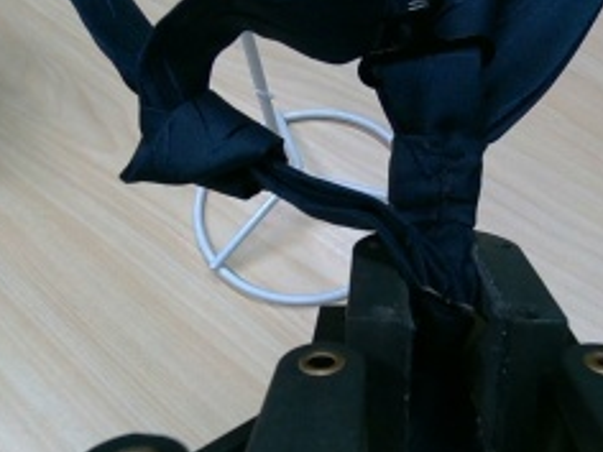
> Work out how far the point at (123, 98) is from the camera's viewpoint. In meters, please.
approximately 0.412 m
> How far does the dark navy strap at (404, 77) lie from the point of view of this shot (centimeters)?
approximately 8.7 cm
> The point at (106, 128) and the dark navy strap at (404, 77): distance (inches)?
approximately 13.7 in
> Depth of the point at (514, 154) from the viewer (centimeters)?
approximately 33.7 cm
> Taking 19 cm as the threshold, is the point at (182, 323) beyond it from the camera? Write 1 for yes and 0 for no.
1
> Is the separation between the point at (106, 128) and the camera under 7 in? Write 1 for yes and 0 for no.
0
